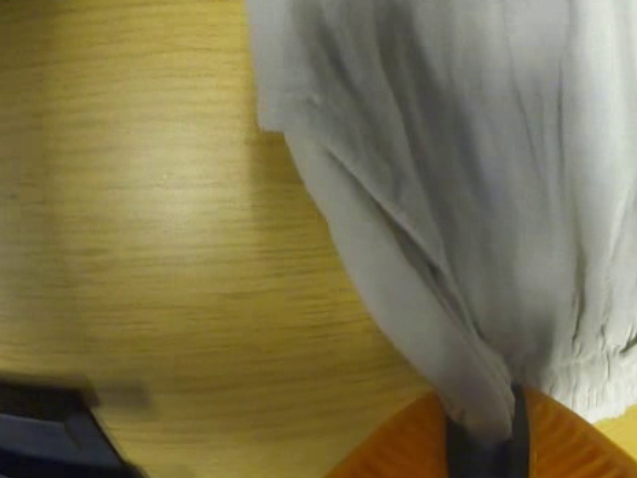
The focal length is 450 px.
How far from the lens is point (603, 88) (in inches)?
4.53

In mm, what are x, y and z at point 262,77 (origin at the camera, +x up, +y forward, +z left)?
(46, 108, 17)

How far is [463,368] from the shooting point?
0.12 m

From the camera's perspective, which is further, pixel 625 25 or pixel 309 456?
pixel 309 456

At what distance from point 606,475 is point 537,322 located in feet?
0.23

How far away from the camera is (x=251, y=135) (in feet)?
0.37

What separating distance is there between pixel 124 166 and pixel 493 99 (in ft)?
0.36

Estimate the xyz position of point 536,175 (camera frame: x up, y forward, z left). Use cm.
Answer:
(2.2, 12.1, -6.6)

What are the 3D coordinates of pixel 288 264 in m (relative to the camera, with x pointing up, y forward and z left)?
(-0.008, 0.127, 0.009)

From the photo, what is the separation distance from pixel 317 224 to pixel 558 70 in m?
0.09

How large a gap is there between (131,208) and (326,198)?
0.06m

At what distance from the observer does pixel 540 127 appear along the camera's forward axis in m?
0.12

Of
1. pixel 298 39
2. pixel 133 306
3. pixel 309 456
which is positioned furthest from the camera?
pixel 309 456

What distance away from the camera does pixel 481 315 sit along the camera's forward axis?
0.423 feet

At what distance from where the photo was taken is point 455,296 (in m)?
0.12

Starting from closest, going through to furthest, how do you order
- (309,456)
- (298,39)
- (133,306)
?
(298,39), (133,306), (309,456)

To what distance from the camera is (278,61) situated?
10.7cm

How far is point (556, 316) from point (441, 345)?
0.155 ft

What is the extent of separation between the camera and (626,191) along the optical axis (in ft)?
0.41

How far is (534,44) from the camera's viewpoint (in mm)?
110

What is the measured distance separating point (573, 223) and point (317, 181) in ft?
0.28

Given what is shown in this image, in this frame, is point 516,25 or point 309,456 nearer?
point 516,25
